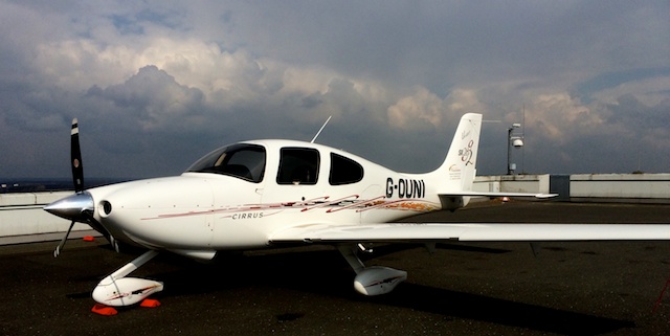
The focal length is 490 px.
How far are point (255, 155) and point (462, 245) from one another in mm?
6445

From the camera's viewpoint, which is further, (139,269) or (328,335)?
(139,269)

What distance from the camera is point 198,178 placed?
6.27 meters

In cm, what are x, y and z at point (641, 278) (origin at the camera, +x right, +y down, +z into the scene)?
(470, 170, 759)

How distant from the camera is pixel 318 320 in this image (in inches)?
209

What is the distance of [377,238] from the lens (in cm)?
595

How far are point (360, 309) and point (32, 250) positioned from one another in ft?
27.1

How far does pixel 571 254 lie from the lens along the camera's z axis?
33.1 feet

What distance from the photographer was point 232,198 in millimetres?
6234

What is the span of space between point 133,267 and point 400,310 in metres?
3.32

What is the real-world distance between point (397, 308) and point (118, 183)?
3.64 m

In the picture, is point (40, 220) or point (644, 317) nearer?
point (644, 317)

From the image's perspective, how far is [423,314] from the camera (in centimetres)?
553

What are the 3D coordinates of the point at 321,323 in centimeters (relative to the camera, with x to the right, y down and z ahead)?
(-14, 164, 520)

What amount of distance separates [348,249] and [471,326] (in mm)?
2214

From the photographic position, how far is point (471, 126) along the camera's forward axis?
10.9m

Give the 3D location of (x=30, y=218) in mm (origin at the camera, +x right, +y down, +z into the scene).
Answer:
(-7830, 1294, 12727)

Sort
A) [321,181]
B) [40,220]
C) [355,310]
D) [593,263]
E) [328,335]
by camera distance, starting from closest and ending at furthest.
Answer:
1. [328,335]
2. [355,310]
3. [321,181]
4. [593,263]
5. [40,220]

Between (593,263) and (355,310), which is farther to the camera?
(593,263)

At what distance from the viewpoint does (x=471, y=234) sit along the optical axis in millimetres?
5430

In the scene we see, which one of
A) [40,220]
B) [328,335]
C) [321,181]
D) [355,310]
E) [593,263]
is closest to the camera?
[328,335]

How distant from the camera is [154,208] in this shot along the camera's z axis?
222 inches

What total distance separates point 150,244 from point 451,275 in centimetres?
458
